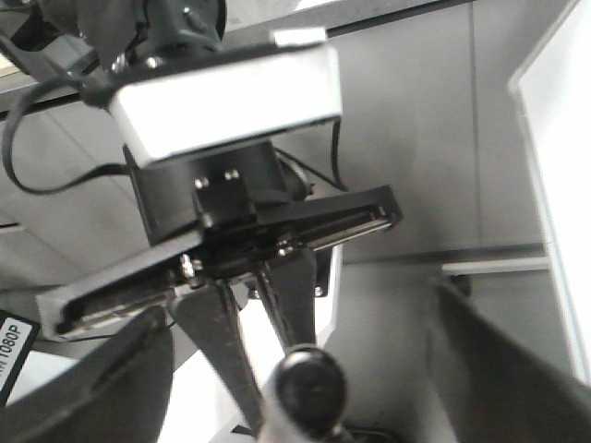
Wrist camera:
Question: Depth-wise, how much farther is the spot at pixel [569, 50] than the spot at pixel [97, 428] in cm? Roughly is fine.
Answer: 47 cm

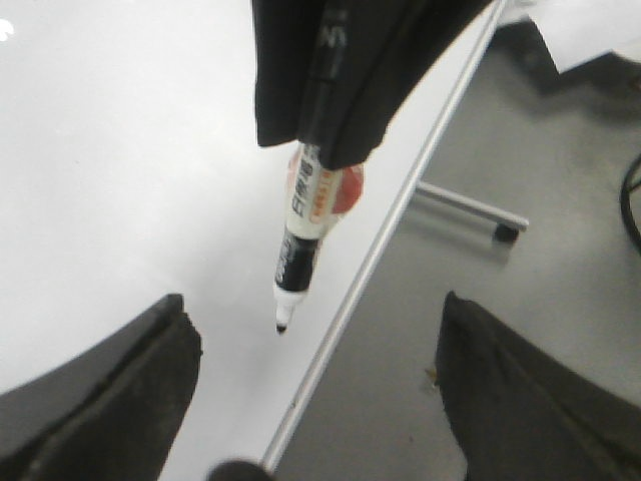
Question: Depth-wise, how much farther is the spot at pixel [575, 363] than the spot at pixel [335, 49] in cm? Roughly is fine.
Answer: 94 cm

